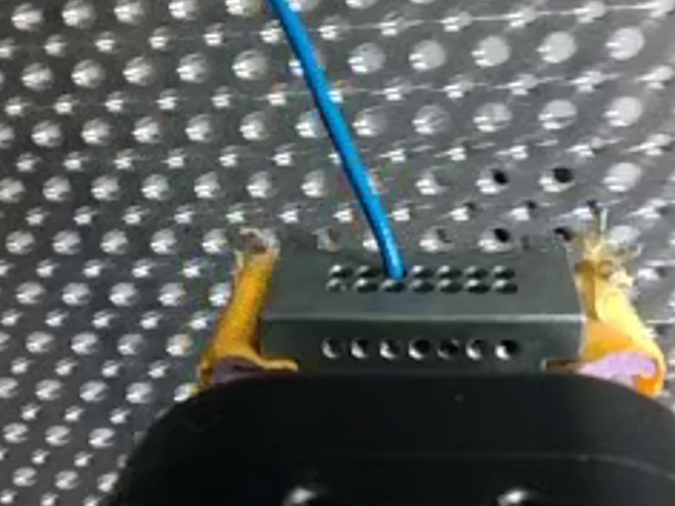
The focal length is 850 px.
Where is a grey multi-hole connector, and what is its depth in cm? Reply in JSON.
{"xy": [481, 313], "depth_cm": 12.0}
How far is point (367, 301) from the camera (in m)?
0.123
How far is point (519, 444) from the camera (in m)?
0.079
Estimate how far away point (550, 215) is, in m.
0.271
